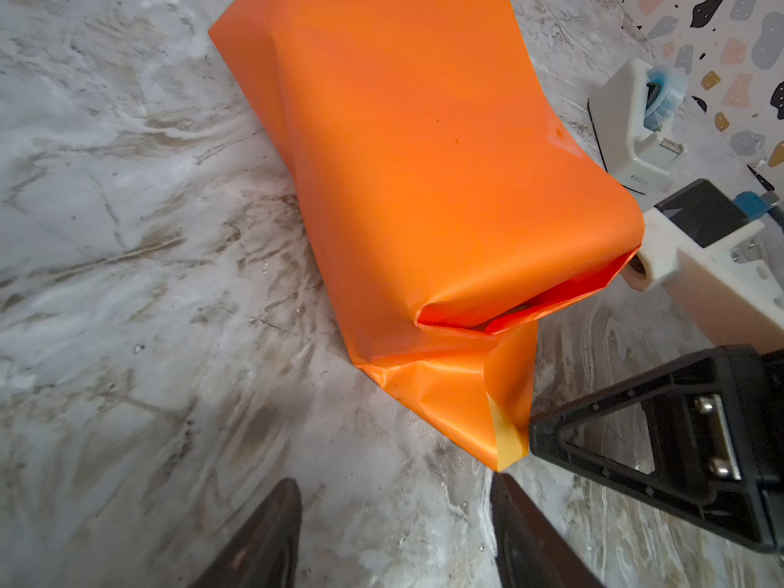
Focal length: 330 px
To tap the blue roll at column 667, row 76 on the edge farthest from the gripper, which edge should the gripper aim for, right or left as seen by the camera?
right
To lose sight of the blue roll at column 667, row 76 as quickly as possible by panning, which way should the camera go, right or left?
left
